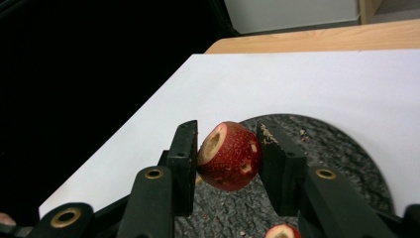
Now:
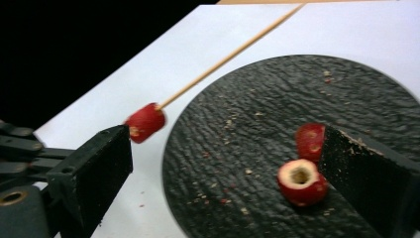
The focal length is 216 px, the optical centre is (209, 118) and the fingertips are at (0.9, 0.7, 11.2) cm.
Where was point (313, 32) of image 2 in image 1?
[291, 83]
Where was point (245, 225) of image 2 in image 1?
out of view
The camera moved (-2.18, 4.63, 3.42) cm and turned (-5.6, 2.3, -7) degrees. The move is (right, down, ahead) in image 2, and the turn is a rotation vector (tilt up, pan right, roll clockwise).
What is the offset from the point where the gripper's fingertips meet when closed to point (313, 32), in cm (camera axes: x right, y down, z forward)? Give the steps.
In image 1: (291, 83)
Lens distortion: small
Without the rotation = (291, 83) rotated by (5.6, -2.3, 7) degrees = (288, 72)
Disparity in y = 72 - 32 = 40 px
Pixels from centre = 72 - 118 = -46 px
Depth = (focal length × move down - pixels from centre × move ahead) / disparity = (216 × 4.63 - (-46) × 3.42) / 40 = (1000.08 - (-157.32)) / 40 = 1157.4 / 40 = 28.9 cm
Right of the camera ≈ 14.1 cm
Down from the camera ≈ -11.7 cm
From the fingertips = (right, down, depth) - fingertips = (14.1, -11.7, 28.9) - (0.9, 0.7, 11.2) = (13.2, -12.4, 17.7) cm
Would closing now pinch that exact spot? no
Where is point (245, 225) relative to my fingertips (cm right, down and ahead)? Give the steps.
In image 1: out of view, so can't triangulate
Estimated depth ≈ 14.9 cm
Right of the camera = (x - centre x) × depth / focal length = (245 - 209) × 14.9 / 216 = 2.5 cm
Down from the camera = (y - centre y) × depth / focal length = (225 - 118) × 14.9 / 216 = 7.4 cm
From the fingertips = (right, down, depth) - fingertips = (2.5, 7.4, 14.9) - (0.9, 0.7, 11.2) = (1.6, 6.7, 3.7) cm
Would closing now pinch that exact spot? no
